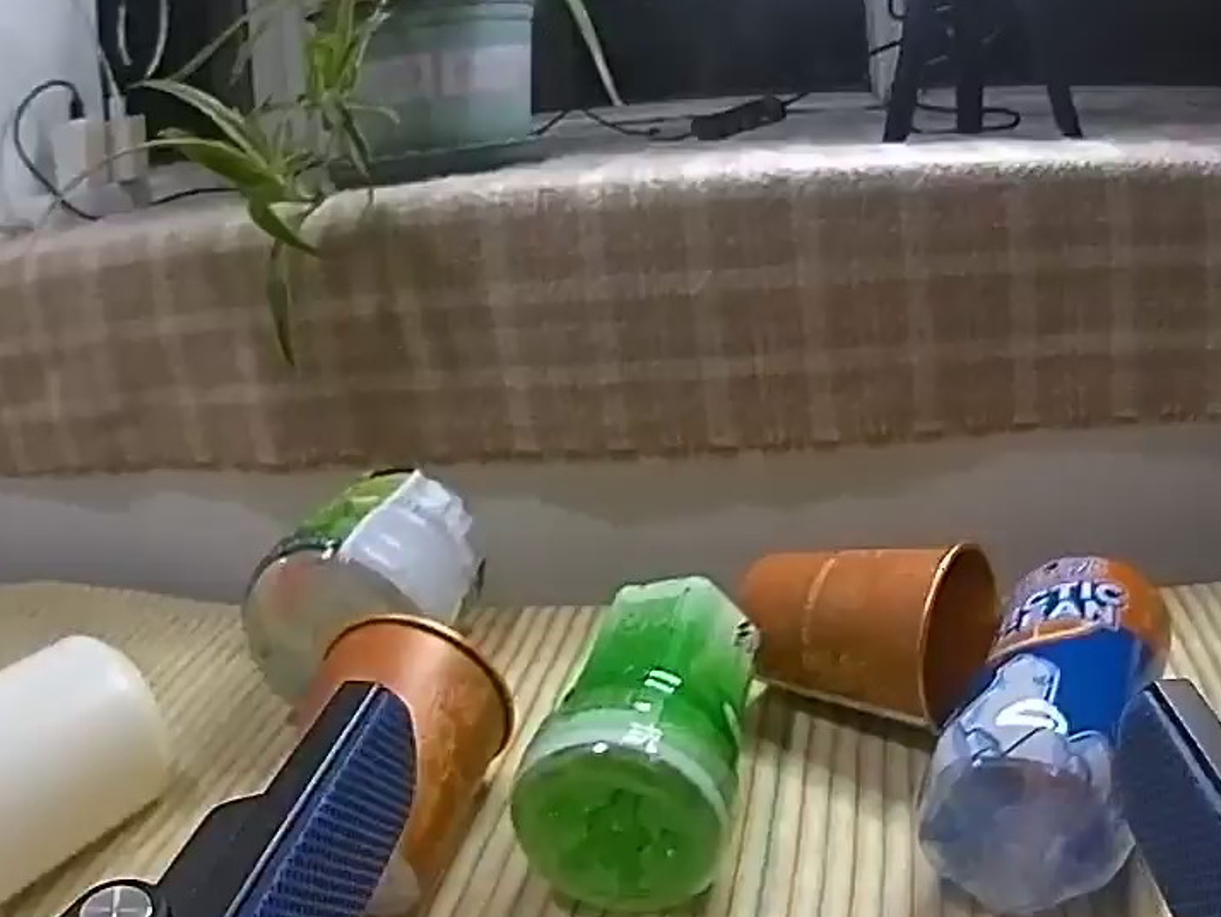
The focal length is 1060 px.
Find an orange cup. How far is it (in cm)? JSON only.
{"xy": [886, 627], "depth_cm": 35.0}
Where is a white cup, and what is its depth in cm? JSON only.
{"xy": [21, 765], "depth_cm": 26.9}
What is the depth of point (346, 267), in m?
0.476
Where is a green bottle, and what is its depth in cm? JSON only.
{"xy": [630, 772], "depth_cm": 27.4}
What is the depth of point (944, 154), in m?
0.468
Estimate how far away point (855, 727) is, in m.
0.379
